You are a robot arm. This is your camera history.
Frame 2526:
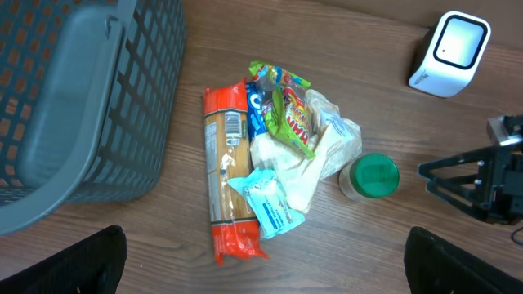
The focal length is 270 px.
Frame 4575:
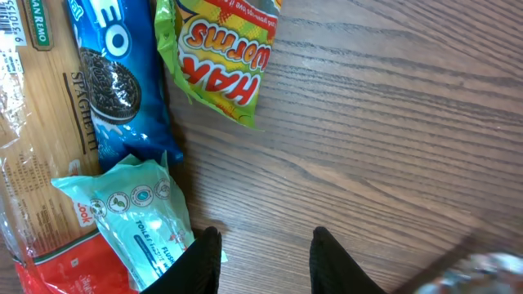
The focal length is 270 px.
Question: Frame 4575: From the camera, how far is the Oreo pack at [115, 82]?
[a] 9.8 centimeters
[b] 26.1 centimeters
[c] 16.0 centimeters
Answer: c

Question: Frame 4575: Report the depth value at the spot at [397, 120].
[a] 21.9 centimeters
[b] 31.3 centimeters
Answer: a

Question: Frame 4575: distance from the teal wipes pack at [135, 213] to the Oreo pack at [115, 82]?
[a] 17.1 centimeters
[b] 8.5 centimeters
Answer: b

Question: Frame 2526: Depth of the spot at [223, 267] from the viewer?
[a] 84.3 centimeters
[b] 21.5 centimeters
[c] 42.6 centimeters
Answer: c

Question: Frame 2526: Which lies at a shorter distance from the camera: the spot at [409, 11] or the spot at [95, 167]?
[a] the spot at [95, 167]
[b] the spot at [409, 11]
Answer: a

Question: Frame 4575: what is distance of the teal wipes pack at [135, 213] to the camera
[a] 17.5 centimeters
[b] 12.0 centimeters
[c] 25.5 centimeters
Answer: a

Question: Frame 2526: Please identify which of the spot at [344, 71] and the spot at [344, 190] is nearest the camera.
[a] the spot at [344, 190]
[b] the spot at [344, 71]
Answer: a

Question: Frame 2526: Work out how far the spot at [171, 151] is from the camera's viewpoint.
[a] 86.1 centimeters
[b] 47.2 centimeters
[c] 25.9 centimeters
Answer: b

